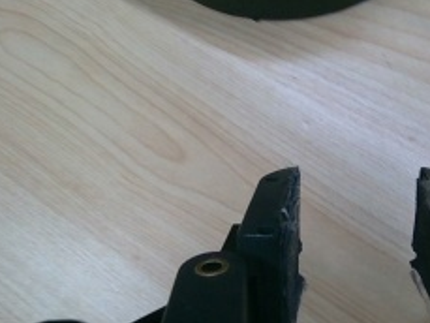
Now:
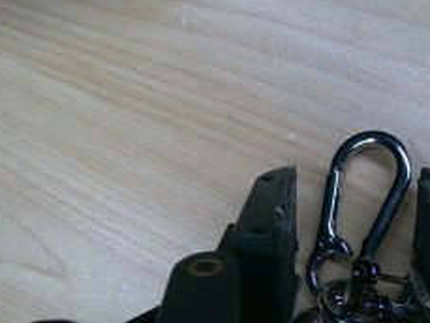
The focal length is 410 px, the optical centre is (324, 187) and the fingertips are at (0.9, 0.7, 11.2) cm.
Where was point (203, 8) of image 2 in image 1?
[399, 54]
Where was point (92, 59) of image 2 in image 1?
[317, 77]
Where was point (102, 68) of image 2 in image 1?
[324, 84]
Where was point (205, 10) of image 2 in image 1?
[400, 55]
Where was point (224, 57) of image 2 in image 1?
[414, 89]
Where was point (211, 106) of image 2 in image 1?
[404, 121]
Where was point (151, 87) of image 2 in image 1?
[360, 102]
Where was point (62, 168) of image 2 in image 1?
[288, 149]
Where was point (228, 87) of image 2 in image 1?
[417, 110]
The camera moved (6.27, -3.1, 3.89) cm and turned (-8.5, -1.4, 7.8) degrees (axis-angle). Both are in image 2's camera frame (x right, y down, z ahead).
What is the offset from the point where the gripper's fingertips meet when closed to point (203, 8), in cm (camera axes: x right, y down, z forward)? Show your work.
In image 1: (399, 54)
Lens distortion: small
Without the rotation = (399, 54) rotated by (8.5, 1.4, -7.8) degrees = (390, -28)
Disparity in x = 390 − 203 = 187 px
Pixels from centre = 390 − 324 = 66 px
Depth = (focal length × move right − pixels from centre × move ahead) / disparity = (410 × 6.27 − 66 × 3.89) / 187 = (2570.7 − 256.74) / 187 = 2313.96 / 187 = 12.4 cm
Right of the camera = (x − centre x) × depth / focal length = (203 − 324) × 12.4 / 410 = -3.7 cm
Down from the camera = (y − centre y) × depth / focal length = (8 − 187) × 12.4 / 410 = -5.4 cm
From the fingertips = (right, down, depth) − fingertips = (-3.7, -5.4, 12.4) − (0.9, 0.7, 11.2) = (-4.6, -6.1, 1.2) cm
Between the fingers? no
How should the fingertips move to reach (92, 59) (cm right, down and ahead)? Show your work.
In image 1: (317, 77)
Lens distortion: small
Without the rotation = (317, 77) rotated by (8.5, 1.4, -7.8) degrees = (307, 10)
Disparity in x = 307 − 92 = 215 px
Pixels from centre = 307 − 324 = -17 px
Depth = (focal length × move right − pixels from centre × move ahead) / disparity = (410 × 6.27 − (-17) × 3.89) / 215 = (2570.7 − (-66.13)) / 215 = 2636.83 / 215 = 12.3 cm
Right of the camera = (x − centre x) × depth / focal length = (92 − 324) × 12.3 / 410 = -7.0 cm
Down from the camera = (y − centre y) × depth / focal length = (59 − 187) × 12.3 / 410 = -3.8 cm
From the fingertips = (right, down, depth) − fingertips = (-7.0, -3.8, 12.3) − (0.9, 0.7, 11.2) = (-7.9, -4.5, 1.1) cm
Between the fingers? no
